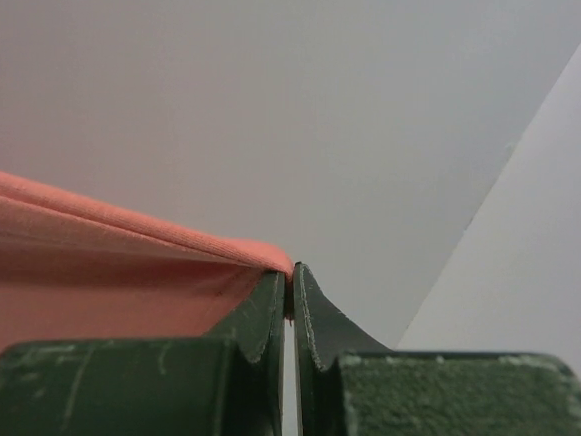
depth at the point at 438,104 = 38.7 cm
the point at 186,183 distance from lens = 35.8 cm
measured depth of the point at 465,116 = 40.1 cm
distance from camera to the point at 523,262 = 40.7 cm
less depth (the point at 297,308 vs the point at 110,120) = the point at 297,308
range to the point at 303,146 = 37.2 cm
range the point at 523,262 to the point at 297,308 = 39.1 cm
